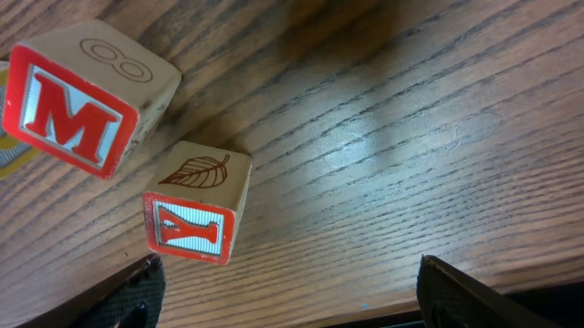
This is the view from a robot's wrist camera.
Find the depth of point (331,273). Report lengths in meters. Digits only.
0.157
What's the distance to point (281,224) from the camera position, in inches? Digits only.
5.4
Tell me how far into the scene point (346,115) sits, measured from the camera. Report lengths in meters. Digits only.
0.104
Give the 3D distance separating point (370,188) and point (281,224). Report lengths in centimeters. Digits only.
4.4
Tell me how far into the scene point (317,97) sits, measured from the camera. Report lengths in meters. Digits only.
0.101
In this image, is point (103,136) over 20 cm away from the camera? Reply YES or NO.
NO
